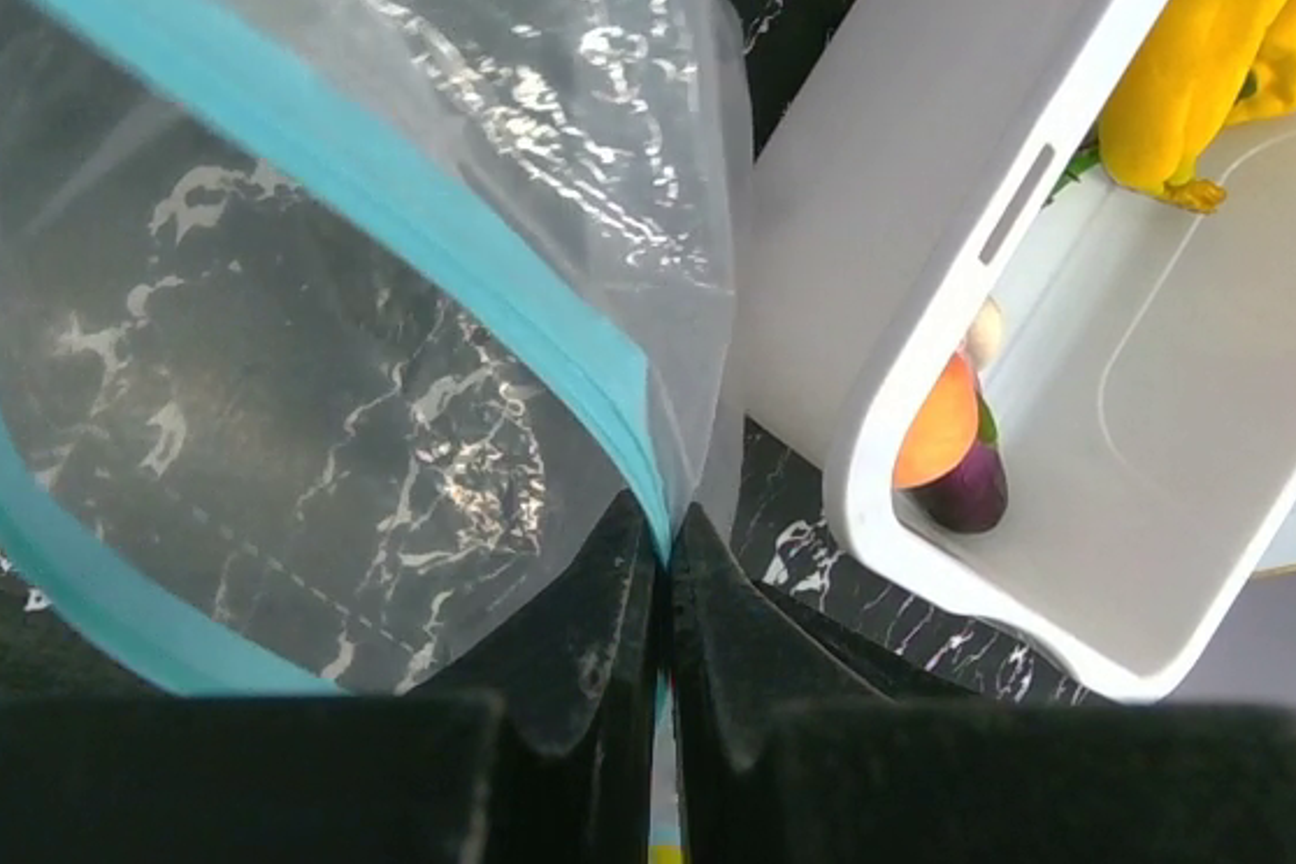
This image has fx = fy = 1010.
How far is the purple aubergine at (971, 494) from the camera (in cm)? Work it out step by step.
True span ≈ 4.3 cm
Endpoints: (936, 521), (1003, 471)
Apparent span = √((1003 − 936)² + (521 − 471)²) = 84 px
Depth = focal length × true span / apparent span = 1010 × 4.3 / 84 = 51.7 cm
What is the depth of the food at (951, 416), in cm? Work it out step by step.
True span ≈ 5.5 cm
Endpoints: (913, 485), (975, 374)
Apparent span = √((975 − 913)² + (485 − 374)²) = 127 px
Depth = focal length × true span / apparent span = 1010 × 5.5 / 127 = 43.7 cm
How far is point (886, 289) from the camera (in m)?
0.31
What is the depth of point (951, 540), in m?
0.53
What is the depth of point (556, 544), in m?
0.41
